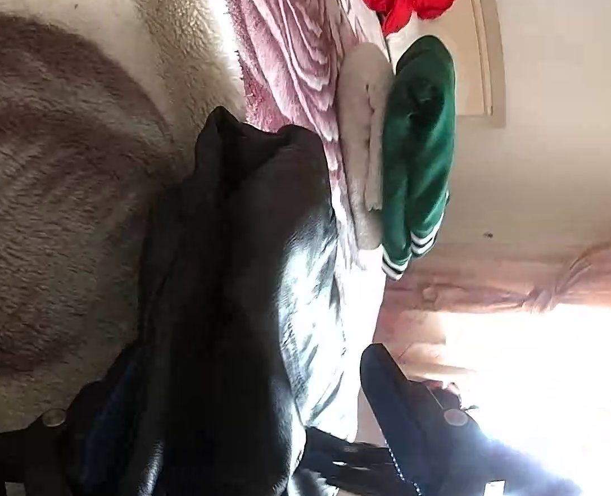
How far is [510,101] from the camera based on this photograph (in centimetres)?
116.0

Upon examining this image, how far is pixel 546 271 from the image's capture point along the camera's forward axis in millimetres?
1278

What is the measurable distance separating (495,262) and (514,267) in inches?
3.78

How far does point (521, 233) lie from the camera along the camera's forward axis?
5.165ft

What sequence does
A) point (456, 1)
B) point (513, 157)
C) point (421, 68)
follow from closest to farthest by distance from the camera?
point (421, 68)
point (456, 1)
point (513, 157)

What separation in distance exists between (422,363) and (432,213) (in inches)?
34.42

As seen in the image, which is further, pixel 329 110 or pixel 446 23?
pixel 446 23

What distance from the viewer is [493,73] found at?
1090 millimetres

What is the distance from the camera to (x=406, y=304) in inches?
54.34

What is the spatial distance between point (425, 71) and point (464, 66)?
3.112ft

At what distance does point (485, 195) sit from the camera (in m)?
1.502

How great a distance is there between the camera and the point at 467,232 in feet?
5.410

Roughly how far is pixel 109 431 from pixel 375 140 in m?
0.471

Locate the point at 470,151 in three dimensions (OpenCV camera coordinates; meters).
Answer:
(0.737, -0.415, 1.366)

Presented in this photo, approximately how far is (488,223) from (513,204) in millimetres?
173

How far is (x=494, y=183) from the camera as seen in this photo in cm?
144.7

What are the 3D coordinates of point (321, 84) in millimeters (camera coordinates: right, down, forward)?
(25, -201, 395)

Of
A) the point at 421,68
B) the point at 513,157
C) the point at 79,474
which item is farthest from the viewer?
the point at 513,157

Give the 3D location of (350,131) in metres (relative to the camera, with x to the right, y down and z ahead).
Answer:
(0.067, -0.165, 0.471)

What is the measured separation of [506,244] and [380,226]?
1316 millimetres

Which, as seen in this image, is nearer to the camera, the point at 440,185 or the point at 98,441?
the point at 98,441

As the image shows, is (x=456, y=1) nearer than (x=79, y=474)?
No

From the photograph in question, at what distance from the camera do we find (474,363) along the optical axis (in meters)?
1.146
